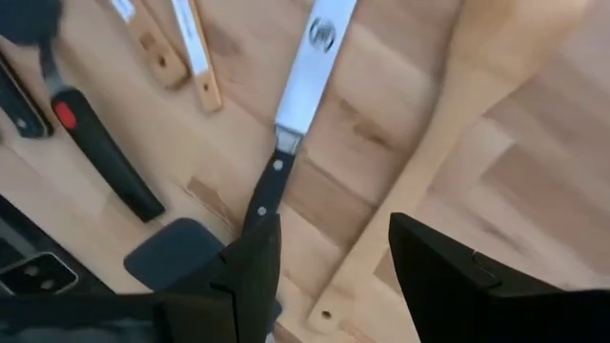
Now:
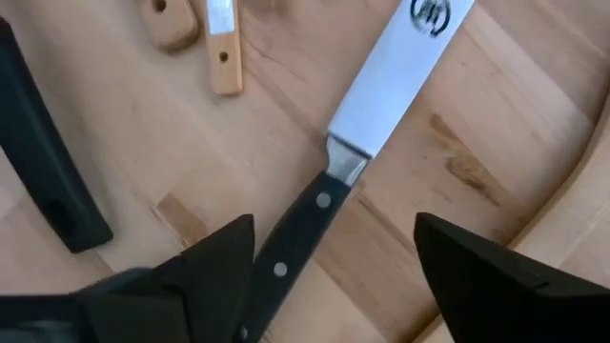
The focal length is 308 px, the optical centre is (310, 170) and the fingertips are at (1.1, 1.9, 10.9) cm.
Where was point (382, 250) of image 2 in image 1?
[325, 190]
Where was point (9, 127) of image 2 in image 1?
[96, 153]
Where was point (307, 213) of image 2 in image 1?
[271, 174]
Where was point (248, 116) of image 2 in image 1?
[229, 122]
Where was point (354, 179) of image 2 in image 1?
[295, 150]
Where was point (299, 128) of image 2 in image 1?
[260, 123]
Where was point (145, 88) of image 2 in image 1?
[165, 115]
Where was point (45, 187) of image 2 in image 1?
[121, 184]
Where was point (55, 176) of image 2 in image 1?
[126, 177]
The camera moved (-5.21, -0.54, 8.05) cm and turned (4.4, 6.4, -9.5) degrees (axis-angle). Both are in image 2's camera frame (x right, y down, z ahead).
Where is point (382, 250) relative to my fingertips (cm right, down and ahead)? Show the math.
In image 1: (325, 190)
Lens distortion: small
Corrected for the turn = (325, 190) rotated by (-4.4, -6.4, 9.5) degrees = (285, 213)
Shift in x = 285 - 382 = -97 px
Pixels from centre = 285 - 310 = -25 px
Depth = (focal length × move right - pixels from centre × move ahead) / shift = (308 × (-5.21) - (-25) × 8.05) / (-97) = (-1604.68 - (-201.25)) / (-97) = -1403.43 / (-97) = 14.5 cm
Right of the camera = (x - centre x) × depth / focal length = (382 - 310) × 14.5 / 308 = 3.4 cm
Down from the camera = (y - centre y) × depth / focal length = (250 - 170) × 14.5 / 308 = 3.8 cm
Offset = (right, down, depth) - fingertips = (3.4, 3.8, 14.5) - (1.1, 1.9, 10.9) = (2.3, 1.9, 3.6) cm
Between the fingers? no
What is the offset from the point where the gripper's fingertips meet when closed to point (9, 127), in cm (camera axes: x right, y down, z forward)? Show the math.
In image 1: (96, 153)
Lens distortion: small
Corrected for the turn = (96, 153) rotated by (-4.4, -6.4, 9.5) degrees = (47, 135)
Shift in x = 47 - 9 = 38 px
Pixels from centre = 47 - 310 = -263 px
Depth = (focal length × move right - pixels from centre × move ahead) / shift = (308 × (-5.21) - (-263) × 8.05) / 38 = (-1604.68 - (-2117.15)) / 38 = 512.47 / 38 = 13.5 cm
Right of the camera ≈ -13.4 cm
Down from the camera ≈ -1.9 cm
Offset = (right, down, depth) - fingertips = (-13.4, -1.9, 13.5) - (1.1, 1.9, 10.9) = (-14.5, -3.8, 2.6) cm
Between the fingers? no
